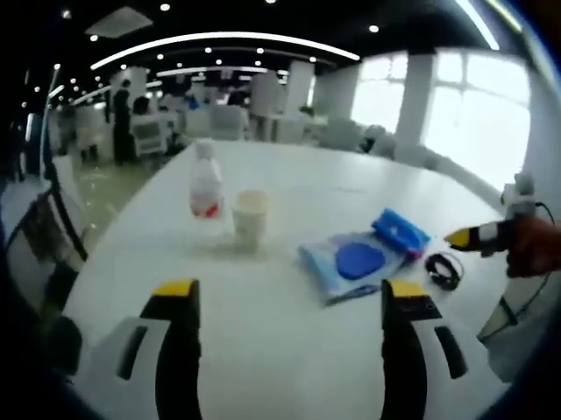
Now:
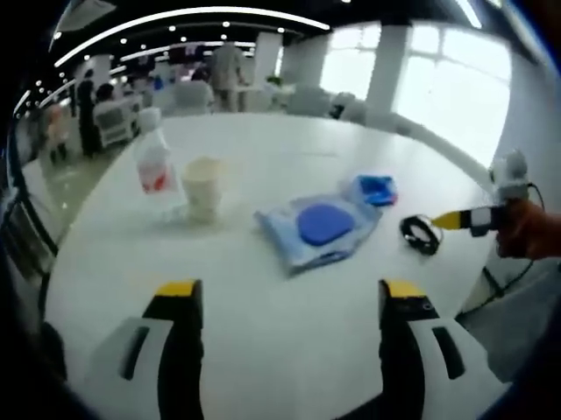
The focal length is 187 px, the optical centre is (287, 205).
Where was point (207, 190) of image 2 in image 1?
[255, 222]
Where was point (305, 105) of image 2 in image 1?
[337, 137]
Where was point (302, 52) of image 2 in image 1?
[334, 83]
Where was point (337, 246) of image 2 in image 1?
[369, 280]
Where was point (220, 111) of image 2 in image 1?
[255, 138]
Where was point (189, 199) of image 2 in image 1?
[236, 227]
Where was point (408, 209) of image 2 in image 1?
[434, 247]
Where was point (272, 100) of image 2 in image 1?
[304, 130]
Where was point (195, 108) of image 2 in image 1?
[230, 132]
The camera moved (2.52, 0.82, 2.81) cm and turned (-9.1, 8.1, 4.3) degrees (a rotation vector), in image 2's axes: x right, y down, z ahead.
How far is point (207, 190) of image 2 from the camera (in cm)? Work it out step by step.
Match in image 1: (255, 222)
Lens distortion: too large to triangulate
Estimated depth ≈ 24.5 cm
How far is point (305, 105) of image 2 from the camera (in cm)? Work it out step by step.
Match in image 1: (337, 137)
Lens distortion: too large to triangulate
Estimated depth ≈ 200.0 cm
